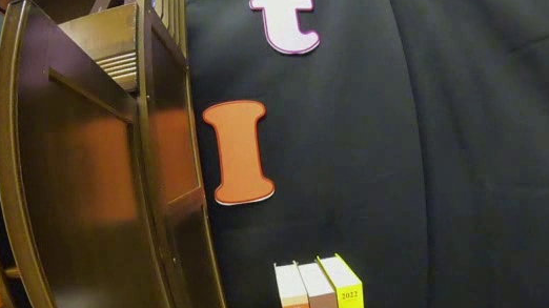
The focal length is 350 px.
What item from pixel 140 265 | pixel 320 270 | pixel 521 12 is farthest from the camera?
pixel 521 12

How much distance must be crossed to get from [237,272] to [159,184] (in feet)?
1.765

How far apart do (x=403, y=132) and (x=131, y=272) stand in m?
0.858

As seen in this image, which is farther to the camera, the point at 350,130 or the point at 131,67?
the point at 350,130

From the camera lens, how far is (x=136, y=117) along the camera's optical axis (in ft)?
0.854

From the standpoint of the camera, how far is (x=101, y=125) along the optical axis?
0.194 m

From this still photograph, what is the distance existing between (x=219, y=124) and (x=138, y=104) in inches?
18.74

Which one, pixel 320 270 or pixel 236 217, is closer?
pixel 320 270

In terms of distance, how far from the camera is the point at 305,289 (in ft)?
0.992

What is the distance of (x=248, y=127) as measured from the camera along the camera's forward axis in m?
0.754

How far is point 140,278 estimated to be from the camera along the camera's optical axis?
20.6 cm

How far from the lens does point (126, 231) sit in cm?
20.4

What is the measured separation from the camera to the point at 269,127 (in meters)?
0.821

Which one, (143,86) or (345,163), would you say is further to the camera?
(345,163)

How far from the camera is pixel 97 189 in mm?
173

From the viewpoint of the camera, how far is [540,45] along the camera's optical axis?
2.096 feet

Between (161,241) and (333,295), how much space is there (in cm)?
16.7

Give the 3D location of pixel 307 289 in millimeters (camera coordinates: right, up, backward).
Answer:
(32, -148, -301)

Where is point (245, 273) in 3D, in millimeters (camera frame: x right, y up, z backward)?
(-69, -313, -732)

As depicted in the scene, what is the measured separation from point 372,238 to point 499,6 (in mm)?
872

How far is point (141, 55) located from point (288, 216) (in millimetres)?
594

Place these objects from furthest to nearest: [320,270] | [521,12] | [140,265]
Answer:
[521,12] → [320,270] → [140,265]

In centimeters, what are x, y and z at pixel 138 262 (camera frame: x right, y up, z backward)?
(-9.6, -8.3, -21.0)
